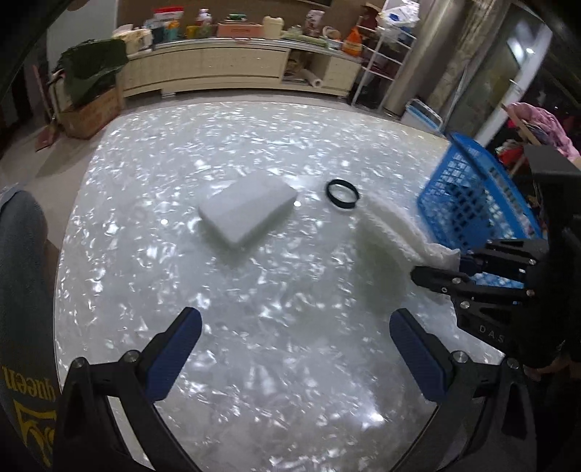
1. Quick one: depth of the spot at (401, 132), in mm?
~465 millimeters.
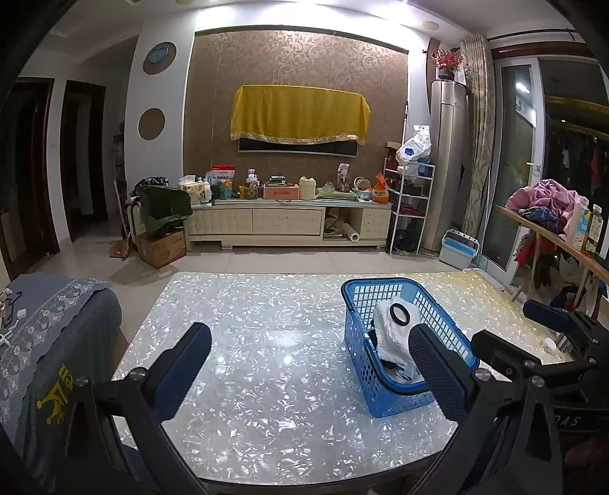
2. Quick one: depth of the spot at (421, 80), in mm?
~1637 millimeters.
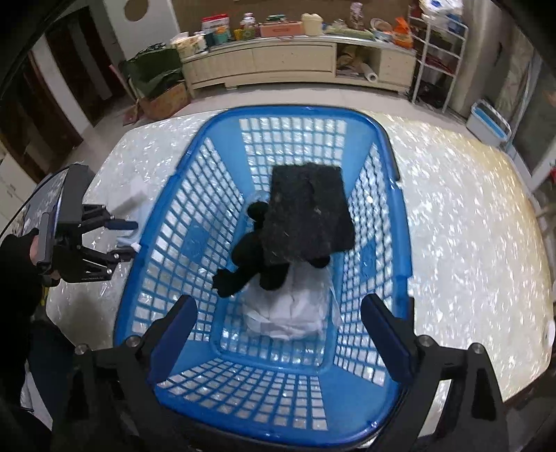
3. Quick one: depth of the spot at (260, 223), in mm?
~213 millimeters.
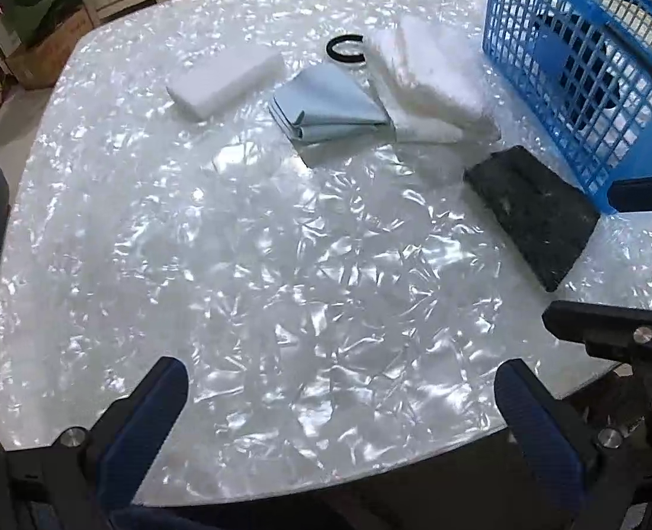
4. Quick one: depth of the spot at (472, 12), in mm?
~345 millimeters.
